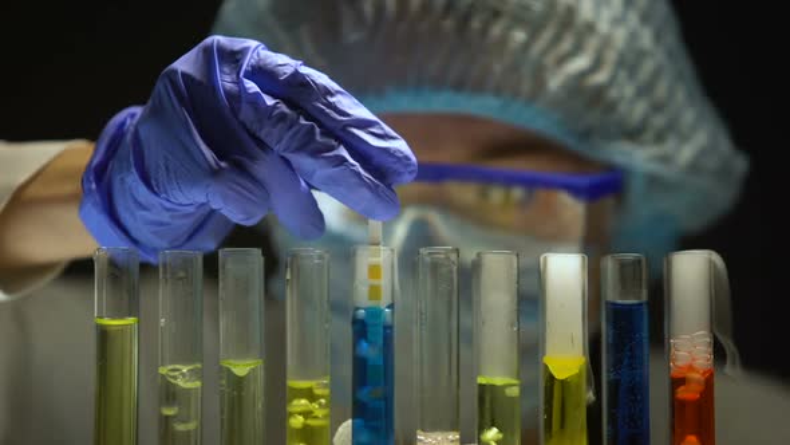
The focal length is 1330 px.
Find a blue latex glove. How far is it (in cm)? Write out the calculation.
Location: (236, 154)
Endpoints: (83, 176), (391, 130)
Size in pixels = sqrt((391 - 83)^2 + (176 - 130)^2) = 311 px
Actual size: about 12.5 cm
Depth = focal length * actual size / size in pixels = 1330 * 12.5 / 311 = 53.5 cm
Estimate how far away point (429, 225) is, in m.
0.676
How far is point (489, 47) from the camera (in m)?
0.617
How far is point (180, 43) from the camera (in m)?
0.721
